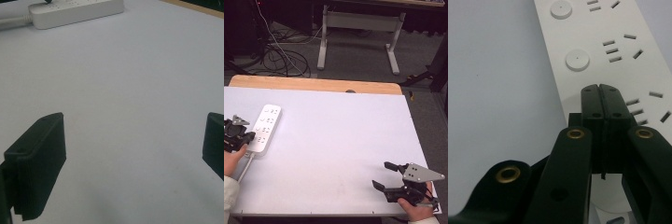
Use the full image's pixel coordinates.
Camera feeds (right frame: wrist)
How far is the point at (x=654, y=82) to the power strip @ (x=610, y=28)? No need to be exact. Around 5 cm, point to point.
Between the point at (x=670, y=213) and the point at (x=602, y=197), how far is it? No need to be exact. They're about 4 cm apart.
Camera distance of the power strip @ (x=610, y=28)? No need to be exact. About 13 cm from the camera.
